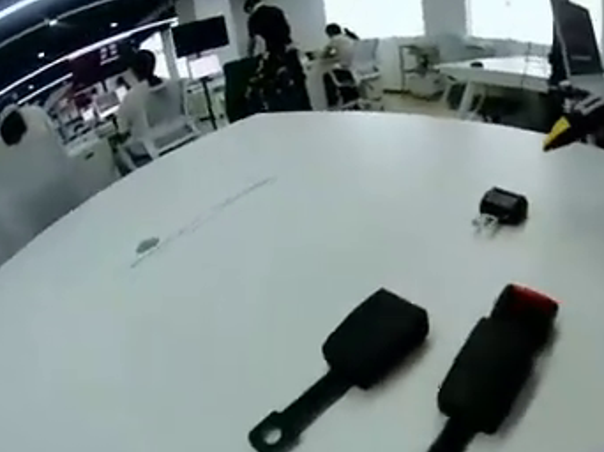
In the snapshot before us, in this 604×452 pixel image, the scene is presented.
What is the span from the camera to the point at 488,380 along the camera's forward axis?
0.194 meters

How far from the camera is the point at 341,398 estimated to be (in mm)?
241

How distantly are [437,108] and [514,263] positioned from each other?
3.639 meters

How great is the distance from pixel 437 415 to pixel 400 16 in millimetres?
4899

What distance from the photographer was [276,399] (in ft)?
0.831

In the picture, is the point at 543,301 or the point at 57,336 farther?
the point at 57,336

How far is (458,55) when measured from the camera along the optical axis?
380.2 cm

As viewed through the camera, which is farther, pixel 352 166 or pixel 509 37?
pixel 509 37

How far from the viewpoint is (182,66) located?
3317 mm

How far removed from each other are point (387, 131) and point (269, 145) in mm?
262

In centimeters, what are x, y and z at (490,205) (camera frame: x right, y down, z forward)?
(21.5, -3.0, 39.6)

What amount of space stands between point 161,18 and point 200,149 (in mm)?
5310

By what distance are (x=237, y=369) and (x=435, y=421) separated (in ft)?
0.533

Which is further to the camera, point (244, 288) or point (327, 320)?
point (244, 288)

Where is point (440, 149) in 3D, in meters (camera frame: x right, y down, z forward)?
(0.239, -0.145, 0.628)

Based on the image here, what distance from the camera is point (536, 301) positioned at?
0.239 metres

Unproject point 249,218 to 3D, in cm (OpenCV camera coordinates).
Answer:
(-7.3, -1.2, 52.6)

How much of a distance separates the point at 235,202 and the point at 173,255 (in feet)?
0.472

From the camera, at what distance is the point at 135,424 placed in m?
0.259

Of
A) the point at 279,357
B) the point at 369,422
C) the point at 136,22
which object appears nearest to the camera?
the point at 369,422

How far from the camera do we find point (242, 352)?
304 mm

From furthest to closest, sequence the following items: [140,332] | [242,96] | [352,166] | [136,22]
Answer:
[136,22]
[242,96]
[352,166]
[140,332]

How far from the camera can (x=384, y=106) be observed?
12.750 ft
